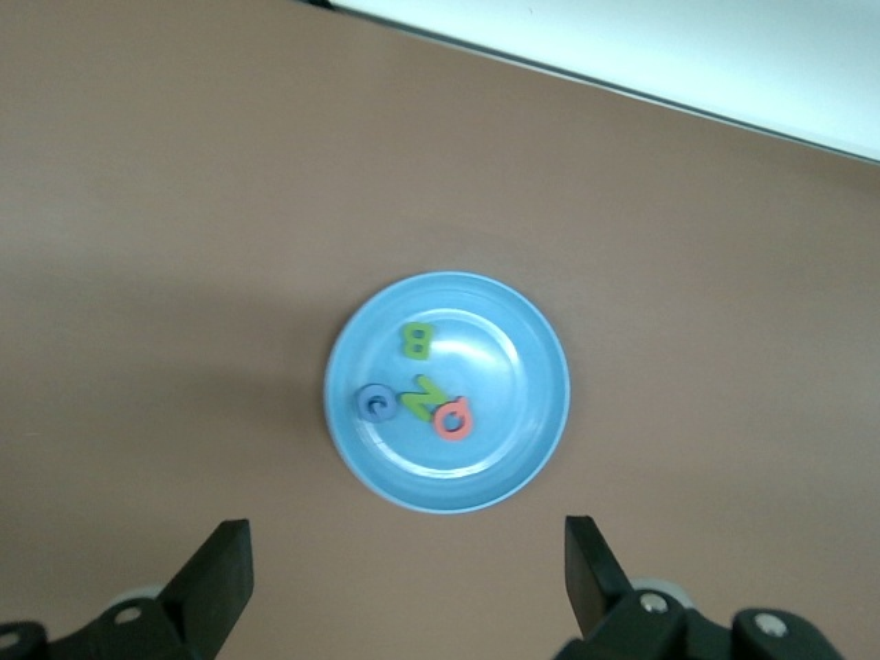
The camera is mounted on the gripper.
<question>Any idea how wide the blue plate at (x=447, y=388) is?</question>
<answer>about 198mm</answer>
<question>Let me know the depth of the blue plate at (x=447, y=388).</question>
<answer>about 450mm</answer>
